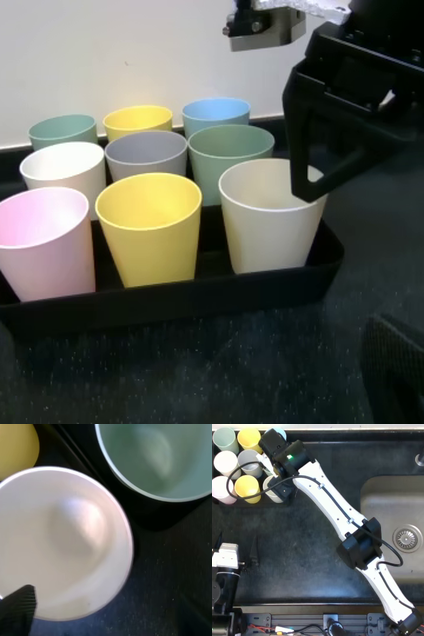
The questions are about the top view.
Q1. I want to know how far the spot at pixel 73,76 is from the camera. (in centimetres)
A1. 43.0 cm

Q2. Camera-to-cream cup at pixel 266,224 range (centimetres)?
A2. 26.3 cm

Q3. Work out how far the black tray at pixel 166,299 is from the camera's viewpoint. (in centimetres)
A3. 26.5 cm

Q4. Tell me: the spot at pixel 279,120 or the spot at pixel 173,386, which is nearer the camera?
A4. the spot at pixel 173,386

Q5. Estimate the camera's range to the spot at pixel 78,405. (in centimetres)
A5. 22.8 cm

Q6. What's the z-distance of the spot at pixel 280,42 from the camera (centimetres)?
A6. 23.3 cm

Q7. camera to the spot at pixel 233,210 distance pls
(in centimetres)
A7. 26.8 cm

